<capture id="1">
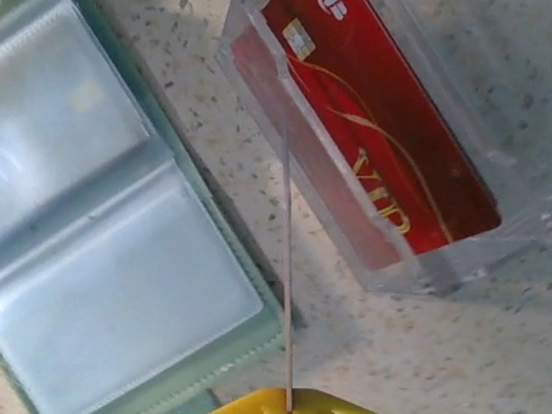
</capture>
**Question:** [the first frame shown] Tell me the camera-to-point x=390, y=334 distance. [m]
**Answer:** Around 0.200 m

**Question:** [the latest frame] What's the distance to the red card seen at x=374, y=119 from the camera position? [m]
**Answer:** Around 0.153 m

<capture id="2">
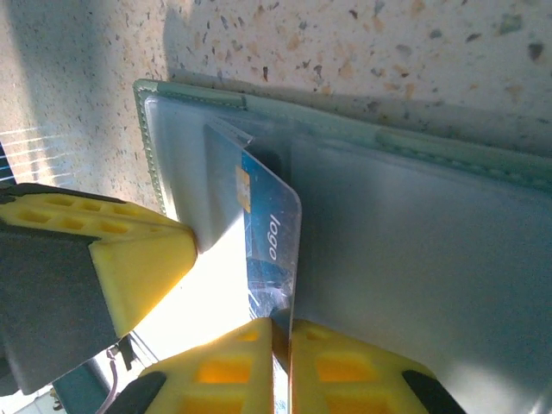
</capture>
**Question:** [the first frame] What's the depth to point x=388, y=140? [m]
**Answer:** Around 0.153 m

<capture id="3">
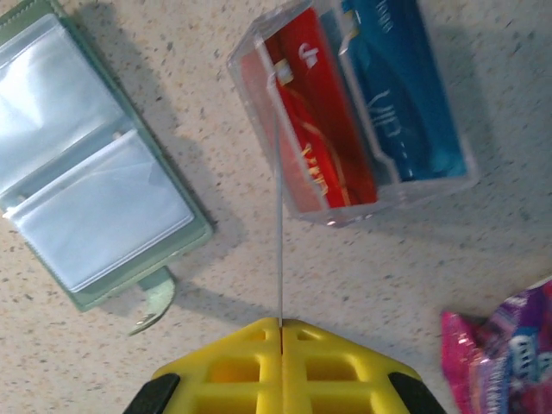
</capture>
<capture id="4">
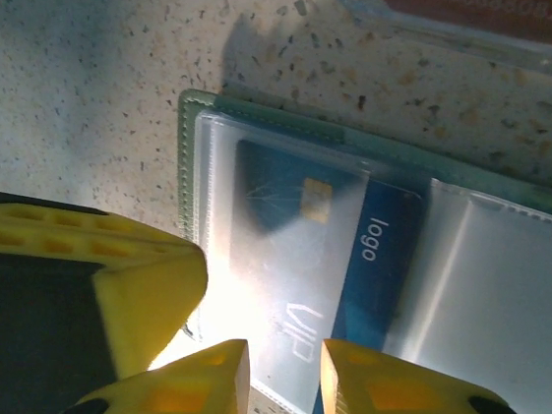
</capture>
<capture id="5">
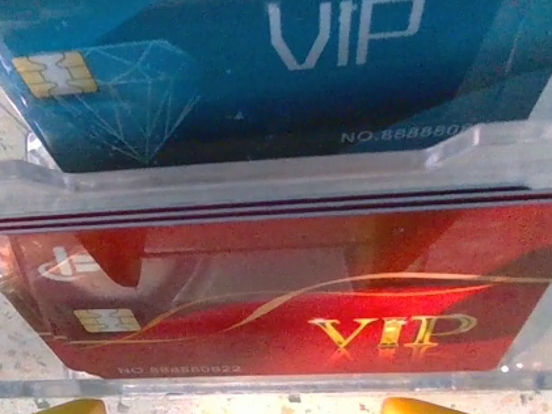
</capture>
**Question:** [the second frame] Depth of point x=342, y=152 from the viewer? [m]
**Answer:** Around 0.078 m

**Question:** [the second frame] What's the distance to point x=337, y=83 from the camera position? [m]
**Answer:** Around 0.077 m

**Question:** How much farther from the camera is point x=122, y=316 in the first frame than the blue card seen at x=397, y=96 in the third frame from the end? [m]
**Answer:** 0.053 m

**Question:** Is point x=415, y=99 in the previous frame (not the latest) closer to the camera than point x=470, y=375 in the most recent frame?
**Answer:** Yes

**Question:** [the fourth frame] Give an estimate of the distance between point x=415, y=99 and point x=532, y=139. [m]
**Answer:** Around 0.025 m

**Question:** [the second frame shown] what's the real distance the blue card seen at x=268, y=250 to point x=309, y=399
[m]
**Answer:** Around 0.041 m

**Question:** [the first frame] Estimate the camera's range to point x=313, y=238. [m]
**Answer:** Around 0.200 m

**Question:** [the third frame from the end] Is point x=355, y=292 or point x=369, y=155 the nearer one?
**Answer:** Point x=369, y=155

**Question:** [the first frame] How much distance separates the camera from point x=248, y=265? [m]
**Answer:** Around 0.198 m

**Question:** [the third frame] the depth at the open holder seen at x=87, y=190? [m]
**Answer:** Around 0.197 m

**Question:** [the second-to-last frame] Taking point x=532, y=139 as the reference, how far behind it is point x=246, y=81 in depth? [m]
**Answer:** Around 0.041 m

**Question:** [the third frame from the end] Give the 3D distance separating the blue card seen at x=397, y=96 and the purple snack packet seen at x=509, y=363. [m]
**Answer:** Around 0.169 m

